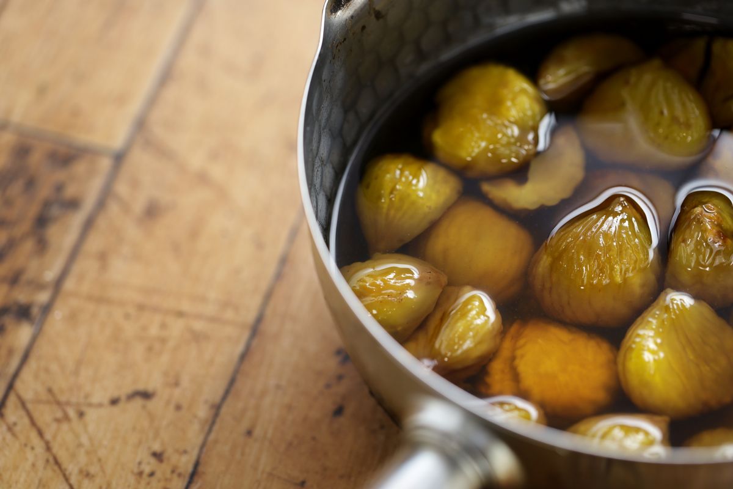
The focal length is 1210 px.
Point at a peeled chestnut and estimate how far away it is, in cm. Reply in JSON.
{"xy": [554, 370], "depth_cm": 28.6}
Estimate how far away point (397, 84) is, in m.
0.34
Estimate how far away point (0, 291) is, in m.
0.34
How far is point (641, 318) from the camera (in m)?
0.29
